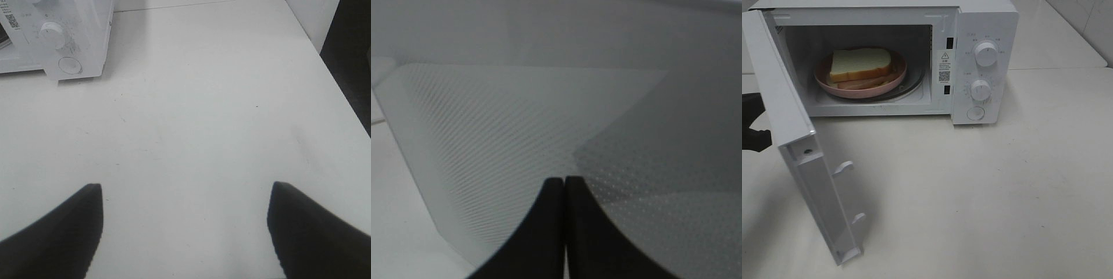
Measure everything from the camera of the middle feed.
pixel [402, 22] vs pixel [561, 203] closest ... pixel [561, 203]
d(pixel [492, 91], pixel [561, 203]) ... 6.1 cm
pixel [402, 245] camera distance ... 33.6 cm
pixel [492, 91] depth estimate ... 13.9 cm
